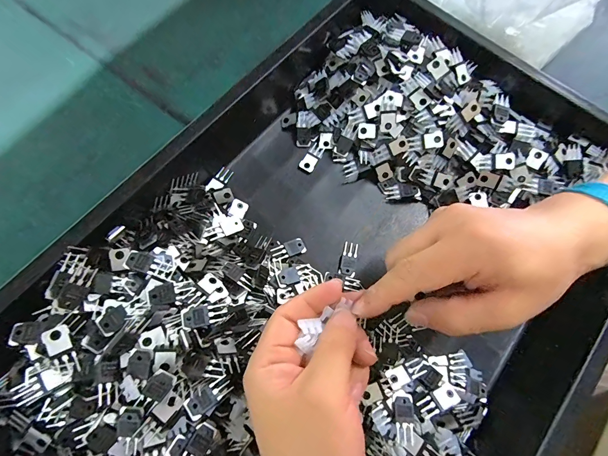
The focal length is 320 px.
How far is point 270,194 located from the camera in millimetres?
334

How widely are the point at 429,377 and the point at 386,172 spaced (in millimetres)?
198

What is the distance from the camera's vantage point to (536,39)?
0.356 meters

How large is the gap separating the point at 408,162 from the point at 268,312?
0.668 ft

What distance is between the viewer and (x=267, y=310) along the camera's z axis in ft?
0.895

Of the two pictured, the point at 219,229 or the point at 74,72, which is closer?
the point at 219,229

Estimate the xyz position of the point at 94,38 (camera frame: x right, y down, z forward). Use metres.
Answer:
(-0.258, -0.234, 0.390)

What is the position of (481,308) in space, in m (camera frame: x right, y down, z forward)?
(0.105, 0.047, 0.186)

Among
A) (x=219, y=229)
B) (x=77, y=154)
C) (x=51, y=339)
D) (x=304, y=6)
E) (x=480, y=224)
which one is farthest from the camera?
(x=304, y=6)

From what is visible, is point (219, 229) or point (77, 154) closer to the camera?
point (219, 229)

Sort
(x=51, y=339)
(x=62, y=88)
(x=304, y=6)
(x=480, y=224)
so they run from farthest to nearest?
(x=304, y=6)
(x=62, y=88)
(x=51, y=339)
(x=480, y=224)

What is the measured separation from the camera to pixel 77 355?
0.735 ft

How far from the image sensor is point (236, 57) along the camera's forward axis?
1.272 feet

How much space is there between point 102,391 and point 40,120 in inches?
12.47

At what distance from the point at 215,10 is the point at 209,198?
10.67 inches

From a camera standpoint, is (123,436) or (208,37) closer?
(123,436)

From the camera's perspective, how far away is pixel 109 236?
244 millimetres

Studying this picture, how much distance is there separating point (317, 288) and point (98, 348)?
6.43 inches

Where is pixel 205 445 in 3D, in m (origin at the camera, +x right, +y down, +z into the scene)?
(-0.071, 0.157, 0.228)

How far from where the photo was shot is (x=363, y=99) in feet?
1.059

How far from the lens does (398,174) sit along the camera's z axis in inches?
13.18

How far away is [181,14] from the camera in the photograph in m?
0.414

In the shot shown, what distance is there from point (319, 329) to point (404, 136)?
217 mm
